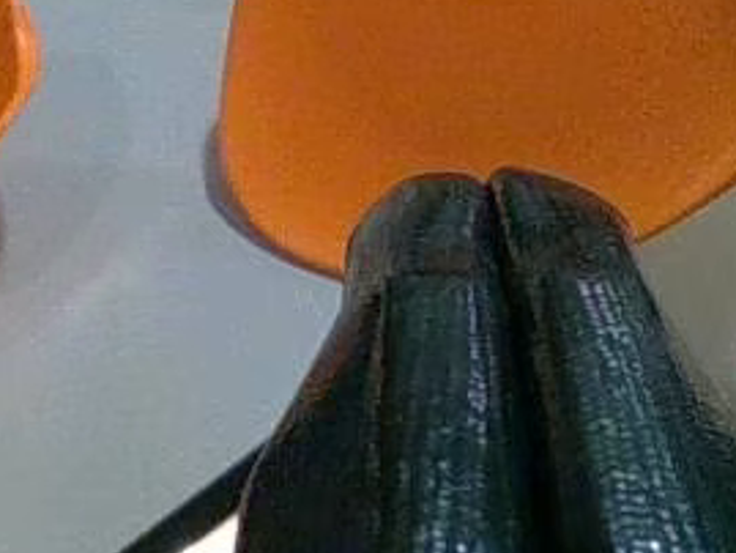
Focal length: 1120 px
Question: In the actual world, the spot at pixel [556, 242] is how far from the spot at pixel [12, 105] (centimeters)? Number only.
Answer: 28.5

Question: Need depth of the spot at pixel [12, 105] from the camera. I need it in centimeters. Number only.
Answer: 33.3

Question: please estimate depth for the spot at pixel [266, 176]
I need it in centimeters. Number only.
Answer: 37.5

